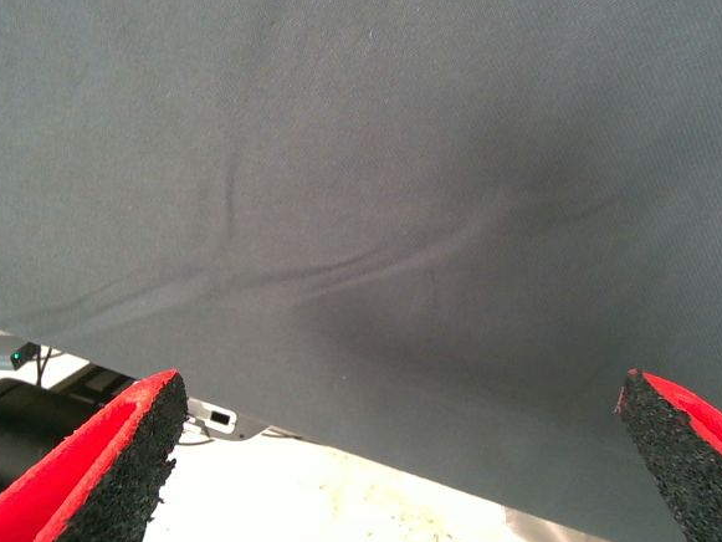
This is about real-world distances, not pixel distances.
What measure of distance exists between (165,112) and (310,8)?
0.187 feet

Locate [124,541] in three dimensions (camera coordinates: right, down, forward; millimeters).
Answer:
(-37, 42, 73)

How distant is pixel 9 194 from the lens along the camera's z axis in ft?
0.569

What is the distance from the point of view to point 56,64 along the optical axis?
0.500ft

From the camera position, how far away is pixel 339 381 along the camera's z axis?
19.2 centimetres

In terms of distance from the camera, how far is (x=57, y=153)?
0.165 metres

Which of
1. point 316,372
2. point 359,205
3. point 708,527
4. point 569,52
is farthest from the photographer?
point 316,372

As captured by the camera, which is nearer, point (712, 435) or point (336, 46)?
point (712, 435)

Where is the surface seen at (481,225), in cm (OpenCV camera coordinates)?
(4.0, -1.5, 15.9)

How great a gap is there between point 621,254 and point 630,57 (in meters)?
0.060

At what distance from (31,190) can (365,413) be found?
5.97 inches

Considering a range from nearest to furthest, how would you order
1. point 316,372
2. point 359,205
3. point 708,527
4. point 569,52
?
point 708,527 < point 569,52 < point 359,205 < point 316,372

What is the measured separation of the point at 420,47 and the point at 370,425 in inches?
5.65

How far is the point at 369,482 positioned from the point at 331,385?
1.597 metres

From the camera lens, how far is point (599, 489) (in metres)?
0.200

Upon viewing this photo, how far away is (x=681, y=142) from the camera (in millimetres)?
142

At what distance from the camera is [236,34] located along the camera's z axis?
0.470 ft

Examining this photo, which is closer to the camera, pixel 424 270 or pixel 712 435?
pixel 712 435

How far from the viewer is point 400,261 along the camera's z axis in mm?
168

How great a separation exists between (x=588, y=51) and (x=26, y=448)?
55.2 centimetres

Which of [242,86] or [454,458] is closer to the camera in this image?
[242,86]

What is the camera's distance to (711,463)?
7.3 centimetres

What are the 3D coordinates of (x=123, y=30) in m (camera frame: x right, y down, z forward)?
(-0.073, -0.074, 0.146)
